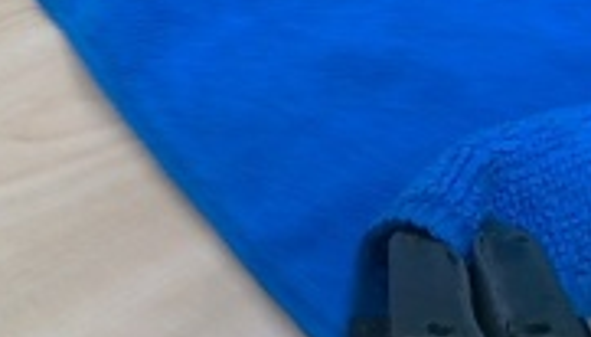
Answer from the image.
Input: What's the distance to the spot at 494,11 from the camera position?
Output: ~20.6 centimeters.
Input: How far away from the viewer does the spot at 501,57 sit?
Output: ~19.6 centimeters.
Input: Need the farther of the spot at 37,129 and the spot at 197,335 from the camera.
Output: The spot at 37,129.
Input: Of the spot at 249,335 and the spot at 1,109, is the latter farther from the camera?
Output: Yes.
Input: depth of the spot at 403,175
Output: ~17.5 centimeters.
